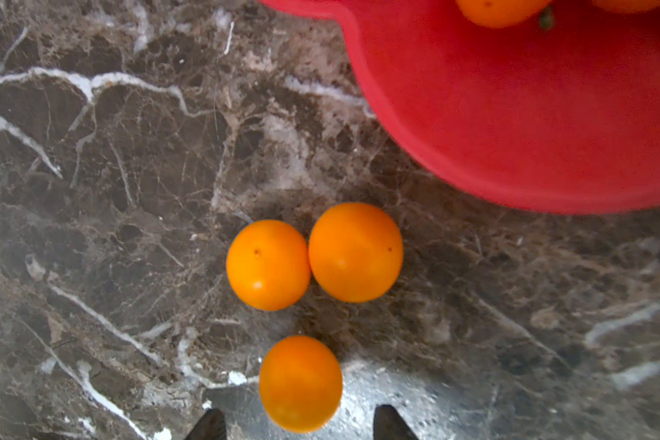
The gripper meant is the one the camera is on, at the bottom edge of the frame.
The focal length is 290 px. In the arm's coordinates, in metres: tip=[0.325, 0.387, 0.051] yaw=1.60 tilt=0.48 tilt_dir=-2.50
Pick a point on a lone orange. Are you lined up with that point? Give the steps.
Lone orange: pixel (299, 384)
Spot straight below the gripper: (307, 410)
Offset right in the picture ≈ -0.003 m
Offset up in the picture ≈ 0.008 m
Picture right, in the arm's axes = (cos(yaw), sin(yaw)) = (cos(1.60), sin(1.60)) = (-0.029, 1.000)
Picture up, in the arm's axes = (-sin(yaw), cos(yaw)) = (-1.000, -0.029)
Move = offset right × picture right + offset up × picture up = -0.003 × (-0.029, 1.000) + 0.008 × (-1.000, -0.029) = (-0.008, -0.003) m
New position = tip + move = (0.325, 0.387) + (-0.008, -0.003) = (0.317, 0.384) m
Length of the move = √((-0.008)² + (-0.003)²) = 0.009 m
Lined up (within 0.02 m)? 0.009 < 0.02, so yes
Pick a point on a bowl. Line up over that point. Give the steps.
Bowl: pixel (537, 134)
Spot straight below the gripper: (307, 410)
Offset right in the picture ≈ 0.059 m
Offset up in the picture ≈ 0.080 m
Picture right, in the arm's axes = (cos(yaw), sin(yaw)) = (cos(1.60), sin(1.60)) = (-0.029, 1.000)
Picture up, in the arm's axes = (-sin(yaw), cos(yaw)) = (-1.000, -0.029)
Move = offset right × picture right + offset up × picture up = 0.059 × (-0.029, 1.000) + 0.080 × (-1.000, -0.029) = (-0.082, 0.057) m
New position = tip + move = (0.325, 0.387) + (-0.082, 0.057) = (0.243, 0.444) m
Length of the move = √((-0.082)² + 0.057²) = 0.100 m
Already lined up (within 0.02 m)? 0.100 ≥ 0.02, so no
